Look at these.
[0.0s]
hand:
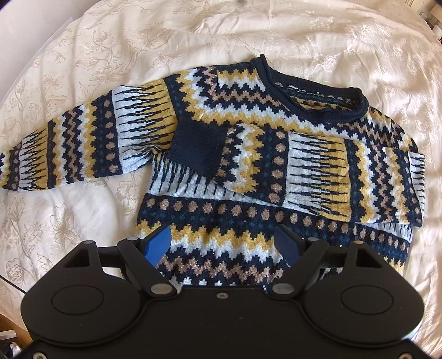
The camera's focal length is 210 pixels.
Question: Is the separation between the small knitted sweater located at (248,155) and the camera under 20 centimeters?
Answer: No

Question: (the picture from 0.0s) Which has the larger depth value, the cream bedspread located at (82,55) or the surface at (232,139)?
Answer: cream bedspread located at (82,55)

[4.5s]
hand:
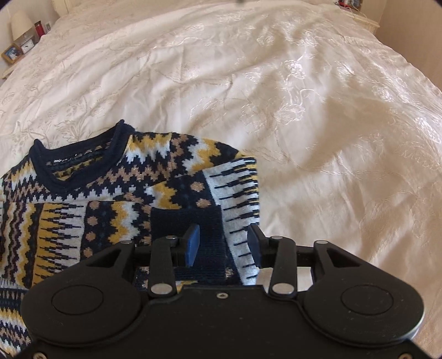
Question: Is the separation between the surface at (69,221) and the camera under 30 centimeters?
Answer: Yes

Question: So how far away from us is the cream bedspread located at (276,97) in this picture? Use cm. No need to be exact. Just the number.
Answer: 26

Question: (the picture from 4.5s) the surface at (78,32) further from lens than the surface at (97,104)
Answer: Yes

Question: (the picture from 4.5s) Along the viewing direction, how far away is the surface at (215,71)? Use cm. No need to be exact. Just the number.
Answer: 30

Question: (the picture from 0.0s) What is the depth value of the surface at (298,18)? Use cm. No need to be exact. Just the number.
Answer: 34

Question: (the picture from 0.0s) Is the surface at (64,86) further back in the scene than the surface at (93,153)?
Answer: Yes

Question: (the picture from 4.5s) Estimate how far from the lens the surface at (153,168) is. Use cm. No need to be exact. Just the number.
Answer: 23

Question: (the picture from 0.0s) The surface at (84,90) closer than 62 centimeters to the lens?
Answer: Yes

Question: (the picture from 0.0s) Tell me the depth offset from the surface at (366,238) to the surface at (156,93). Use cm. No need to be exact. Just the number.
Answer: 6

